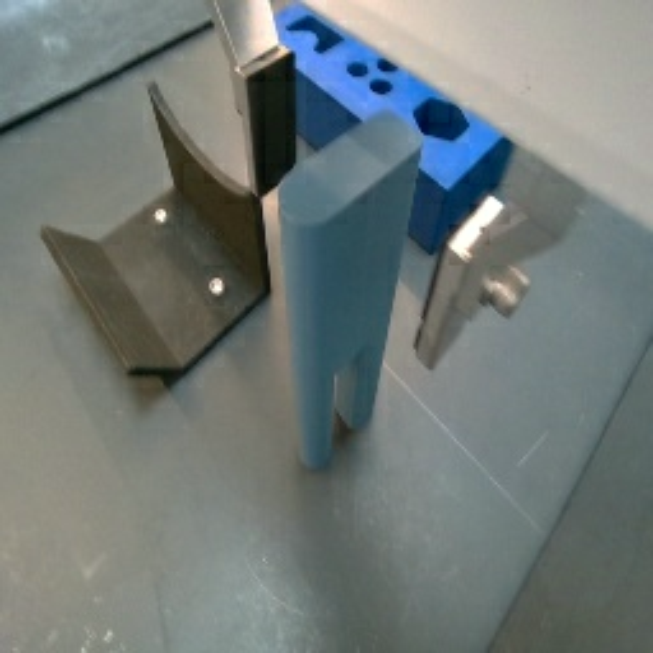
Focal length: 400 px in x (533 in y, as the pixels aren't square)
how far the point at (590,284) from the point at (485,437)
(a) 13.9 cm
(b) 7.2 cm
a
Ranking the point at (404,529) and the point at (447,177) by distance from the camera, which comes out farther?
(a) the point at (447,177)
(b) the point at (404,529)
a
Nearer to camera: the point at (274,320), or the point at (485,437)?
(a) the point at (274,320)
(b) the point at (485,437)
b
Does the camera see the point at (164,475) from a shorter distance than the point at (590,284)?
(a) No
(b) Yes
b
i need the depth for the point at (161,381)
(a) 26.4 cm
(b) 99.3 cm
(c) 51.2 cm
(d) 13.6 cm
a
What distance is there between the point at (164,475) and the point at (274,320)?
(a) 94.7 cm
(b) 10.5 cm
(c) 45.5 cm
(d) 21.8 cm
b
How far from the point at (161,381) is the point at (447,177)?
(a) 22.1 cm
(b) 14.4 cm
a
